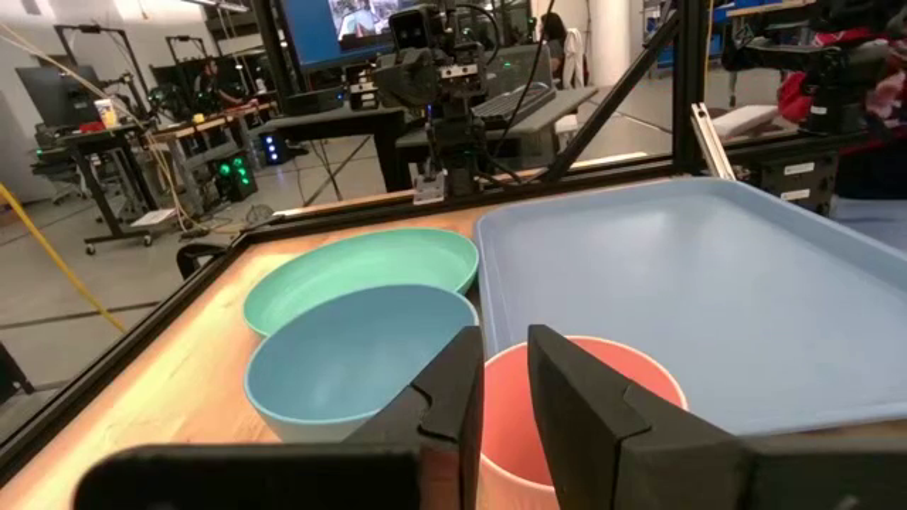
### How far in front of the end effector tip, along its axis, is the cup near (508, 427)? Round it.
7cm

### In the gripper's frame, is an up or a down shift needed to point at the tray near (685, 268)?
down

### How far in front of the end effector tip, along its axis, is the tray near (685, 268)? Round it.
33cm

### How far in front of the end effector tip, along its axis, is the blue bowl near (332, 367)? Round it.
22cm

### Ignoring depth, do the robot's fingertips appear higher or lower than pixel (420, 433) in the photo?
higher

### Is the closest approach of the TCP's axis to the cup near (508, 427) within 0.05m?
no

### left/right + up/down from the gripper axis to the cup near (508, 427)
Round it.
1cm to the right, 9cm down

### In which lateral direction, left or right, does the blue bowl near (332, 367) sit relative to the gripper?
left

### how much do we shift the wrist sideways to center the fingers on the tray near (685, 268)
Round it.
22cm to the right

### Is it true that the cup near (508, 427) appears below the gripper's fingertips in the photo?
yes

